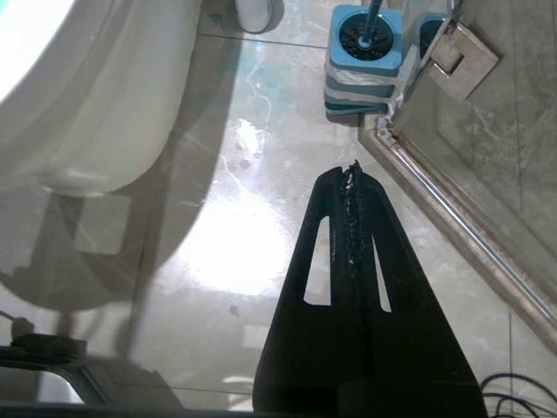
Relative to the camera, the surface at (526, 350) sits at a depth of 64 cm.
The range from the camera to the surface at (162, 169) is 71 cm.
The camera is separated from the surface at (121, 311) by 65 cm.
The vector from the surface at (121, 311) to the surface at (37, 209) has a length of 22 cm.
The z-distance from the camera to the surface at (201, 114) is 74 cm.
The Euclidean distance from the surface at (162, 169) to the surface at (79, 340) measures 29 cm.
